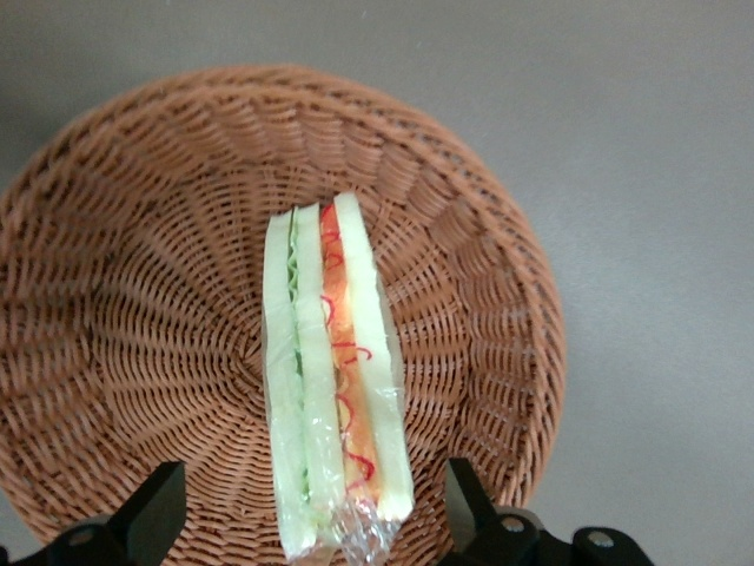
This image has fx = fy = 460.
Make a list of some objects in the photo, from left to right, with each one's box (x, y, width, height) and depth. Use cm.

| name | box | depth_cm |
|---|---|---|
| brown wicker basket | [0, 66, 564, 499] | 25.0 |
| wrapped sandwich | [263, 193, 151, 371] | 17.6 |

